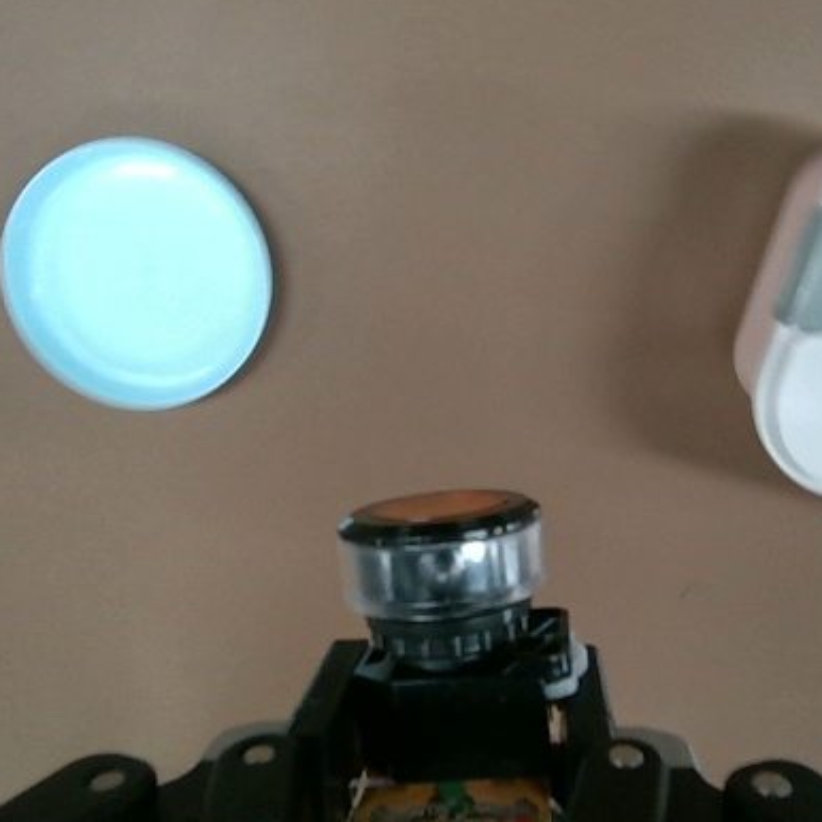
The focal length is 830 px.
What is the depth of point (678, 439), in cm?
63.3
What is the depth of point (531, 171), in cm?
58.3
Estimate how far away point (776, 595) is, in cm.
66.7
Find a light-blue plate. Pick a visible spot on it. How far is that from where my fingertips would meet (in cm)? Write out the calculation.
Where the fingertips would meet: pixel (461, 717), depth ≈ 16.4 cm
Light-blue plate: pixel (135, 258), depth ≈ 58.6 cm
Forward = object depth − fingertip depth = 58.6 − 16.4 = 42.2 cm
Right of the fingertips ≈ -26.0 cm
Down from the fingertips ≈ -16.7 cm
Total distance = √(forward² + right² + down²) = √(42.2² + (-26.0)² + (-16.7)²) = 52.3 cm
